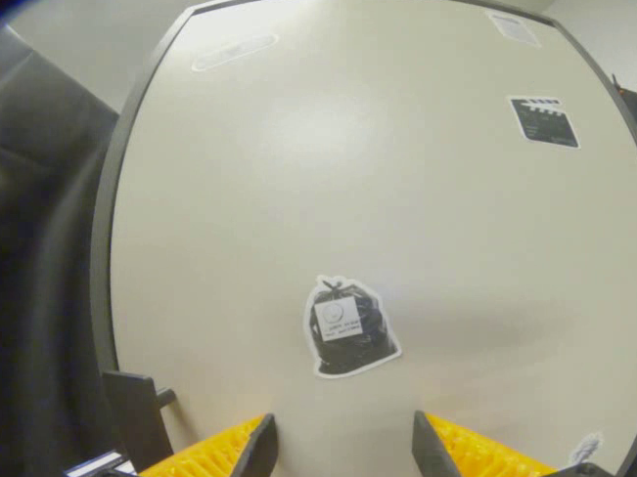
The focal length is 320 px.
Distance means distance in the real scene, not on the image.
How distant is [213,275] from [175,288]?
0.087ft

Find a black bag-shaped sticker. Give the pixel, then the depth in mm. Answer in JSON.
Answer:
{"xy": [349, 328], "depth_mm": 136}

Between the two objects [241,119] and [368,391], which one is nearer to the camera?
[368,391]

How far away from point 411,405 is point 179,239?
6.06 inches

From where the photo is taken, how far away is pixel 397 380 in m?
0.126

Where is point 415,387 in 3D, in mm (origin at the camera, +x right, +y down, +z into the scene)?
(42, 75, 123)

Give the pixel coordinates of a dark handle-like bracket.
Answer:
(136,412)

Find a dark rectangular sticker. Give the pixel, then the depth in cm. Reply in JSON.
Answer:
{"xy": [544, 122], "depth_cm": 14.1}

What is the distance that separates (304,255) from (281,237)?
0.053 feet

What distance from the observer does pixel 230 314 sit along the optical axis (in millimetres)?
150

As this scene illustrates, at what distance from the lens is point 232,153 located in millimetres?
174

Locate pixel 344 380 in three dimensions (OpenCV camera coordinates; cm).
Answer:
(1.1, 7.3, 13.1)

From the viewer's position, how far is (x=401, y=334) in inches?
5.14

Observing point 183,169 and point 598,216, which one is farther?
point 183,169

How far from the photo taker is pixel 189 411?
0.142 metres

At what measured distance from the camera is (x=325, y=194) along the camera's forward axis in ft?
0.507

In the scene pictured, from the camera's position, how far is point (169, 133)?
0.641 ft

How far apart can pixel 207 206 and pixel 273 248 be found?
4.9cm

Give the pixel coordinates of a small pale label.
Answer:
(514, 27)

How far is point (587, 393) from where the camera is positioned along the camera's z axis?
0.100 meters
